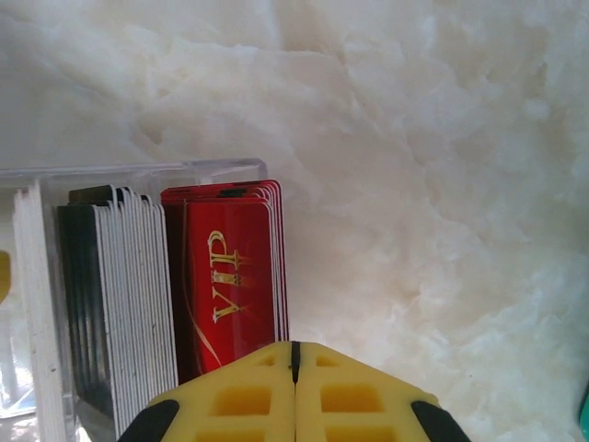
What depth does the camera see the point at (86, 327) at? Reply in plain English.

Measured from the camera, the point at (86, 327) is 0.10m away.

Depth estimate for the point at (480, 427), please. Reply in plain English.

From the viewpoint of this photo, the point at (480, 427) is 0.22m away.

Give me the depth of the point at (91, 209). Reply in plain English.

From the viewpoint of this photo, the point at (91, 209) is 0.10m away.

